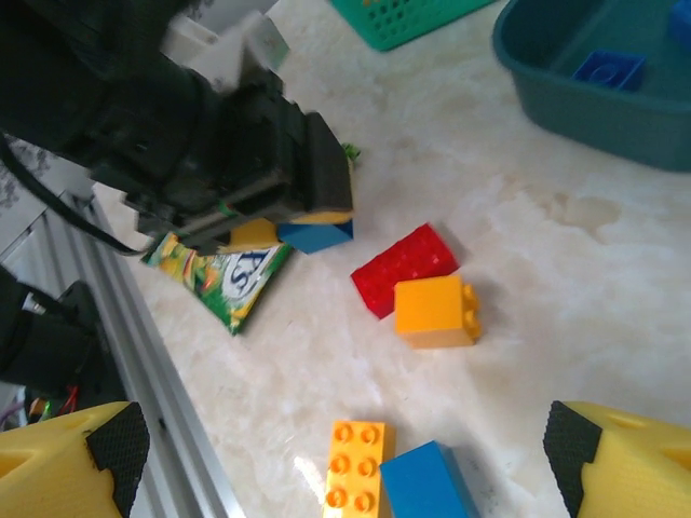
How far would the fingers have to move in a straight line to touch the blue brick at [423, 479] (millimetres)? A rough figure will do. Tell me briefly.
About 127 millimetres.

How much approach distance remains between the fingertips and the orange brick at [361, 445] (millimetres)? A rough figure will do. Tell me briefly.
95 millimetres.

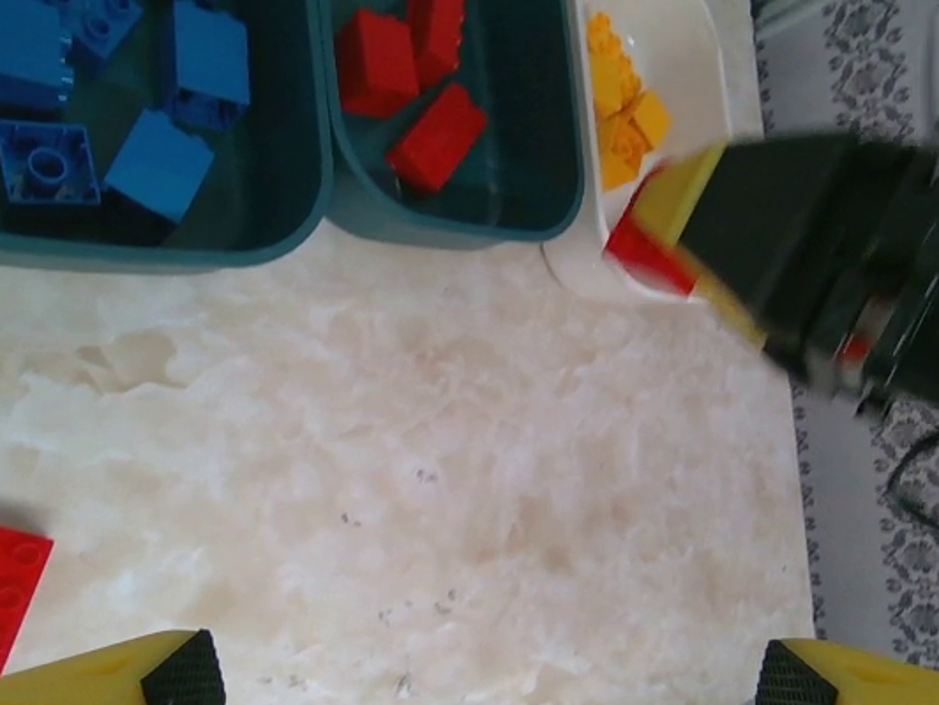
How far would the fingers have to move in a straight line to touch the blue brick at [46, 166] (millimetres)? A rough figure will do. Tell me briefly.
About 279 millimetres.

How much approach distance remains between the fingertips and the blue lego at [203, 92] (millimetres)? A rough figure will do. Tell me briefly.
259 millimetres.

